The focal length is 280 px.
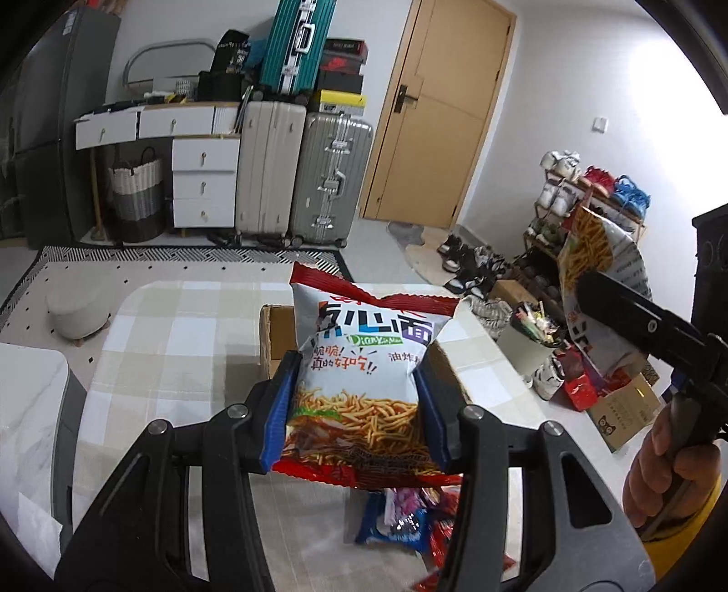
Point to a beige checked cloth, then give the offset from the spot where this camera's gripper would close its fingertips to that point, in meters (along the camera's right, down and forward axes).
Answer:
(182, 328), offset (-0.295, 0.035, 0.281)

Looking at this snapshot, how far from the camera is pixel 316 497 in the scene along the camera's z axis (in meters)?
0.261

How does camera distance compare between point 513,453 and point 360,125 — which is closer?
point 513,453

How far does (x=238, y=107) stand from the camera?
1177 millimetres

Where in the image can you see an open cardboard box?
(273, 337)

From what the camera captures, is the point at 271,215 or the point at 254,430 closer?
the point at 254,430

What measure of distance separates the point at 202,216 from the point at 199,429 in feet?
5.610

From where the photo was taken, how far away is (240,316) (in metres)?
0.471

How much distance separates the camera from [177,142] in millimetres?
1146

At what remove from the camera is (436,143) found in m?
2.195

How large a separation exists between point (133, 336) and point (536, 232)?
2118 millimetres

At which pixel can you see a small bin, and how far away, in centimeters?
(528,342), 95.2 centimeters

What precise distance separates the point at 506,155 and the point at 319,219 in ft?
6.257

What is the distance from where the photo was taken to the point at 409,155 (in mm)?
2197

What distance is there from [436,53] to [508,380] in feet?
8.040

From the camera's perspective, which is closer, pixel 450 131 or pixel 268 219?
pixel 268 219

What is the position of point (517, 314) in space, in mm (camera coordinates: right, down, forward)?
(661, 109, 1016)

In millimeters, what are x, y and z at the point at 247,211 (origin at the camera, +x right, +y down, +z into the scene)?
(-632, -448, 1517)

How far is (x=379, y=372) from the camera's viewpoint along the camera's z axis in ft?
0.348

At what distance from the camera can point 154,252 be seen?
1299 millimetres
